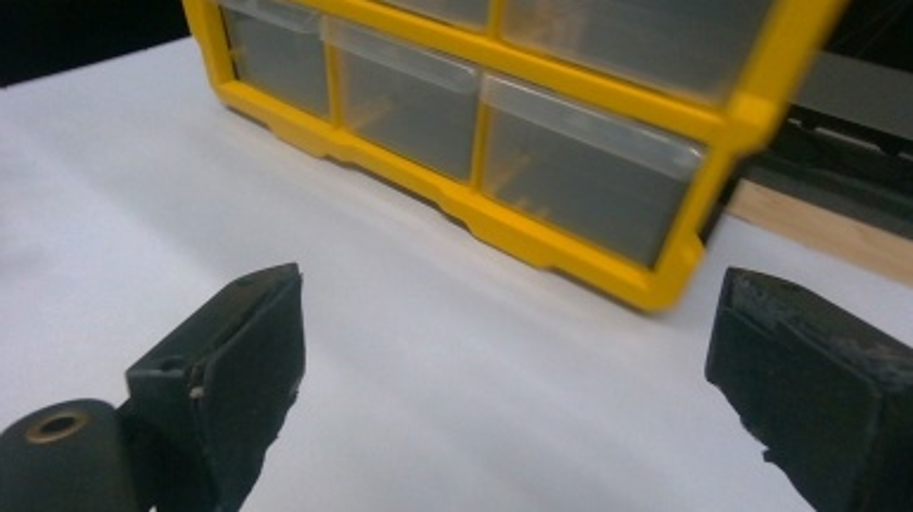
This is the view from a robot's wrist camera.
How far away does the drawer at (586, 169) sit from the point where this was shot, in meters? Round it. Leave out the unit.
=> 0.27
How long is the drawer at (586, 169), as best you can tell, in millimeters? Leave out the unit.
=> 110
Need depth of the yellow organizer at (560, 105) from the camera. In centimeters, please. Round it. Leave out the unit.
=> 25
